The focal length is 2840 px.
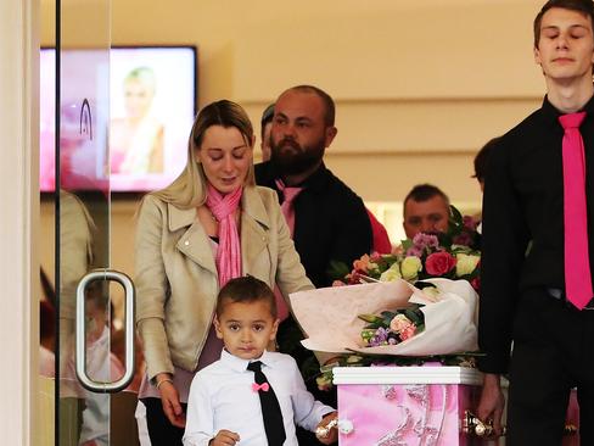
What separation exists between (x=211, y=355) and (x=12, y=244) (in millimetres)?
2247

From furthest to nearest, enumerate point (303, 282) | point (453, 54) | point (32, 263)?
1. point (453, 54)
2. point (303, 282)
3. point (32, 263)

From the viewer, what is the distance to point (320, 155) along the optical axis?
1160 cm

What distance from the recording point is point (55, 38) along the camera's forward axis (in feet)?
24.8

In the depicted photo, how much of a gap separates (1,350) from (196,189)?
8.22 ft

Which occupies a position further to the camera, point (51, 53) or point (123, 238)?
point (123, 238)

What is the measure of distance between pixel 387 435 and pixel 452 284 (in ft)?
2.13

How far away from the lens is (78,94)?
7.85 metres

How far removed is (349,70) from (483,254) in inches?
251

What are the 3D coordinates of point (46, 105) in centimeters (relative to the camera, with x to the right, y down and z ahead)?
(-66, -31, 749)

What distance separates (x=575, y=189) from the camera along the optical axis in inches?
295

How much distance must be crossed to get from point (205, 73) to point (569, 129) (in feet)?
22.6

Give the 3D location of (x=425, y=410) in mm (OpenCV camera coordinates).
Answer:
(354, 516, 7830)

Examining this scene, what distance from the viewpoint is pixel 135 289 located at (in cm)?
861

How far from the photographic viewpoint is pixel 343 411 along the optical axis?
25.8ft

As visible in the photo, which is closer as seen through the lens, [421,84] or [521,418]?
[521,418]

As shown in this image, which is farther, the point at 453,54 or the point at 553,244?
the point at 453,54

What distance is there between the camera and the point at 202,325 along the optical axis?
368 inches

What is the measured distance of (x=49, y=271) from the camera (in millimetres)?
7484

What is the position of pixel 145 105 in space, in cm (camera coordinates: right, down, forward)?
(-77, -60, 1439)

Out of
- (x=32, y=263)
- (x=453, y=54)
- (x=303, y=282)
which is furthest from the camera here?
(x=453, y=54)

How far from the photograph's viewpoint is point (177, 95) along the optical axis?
14.3m

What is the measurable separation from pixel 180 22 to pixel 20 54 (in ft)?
23.3
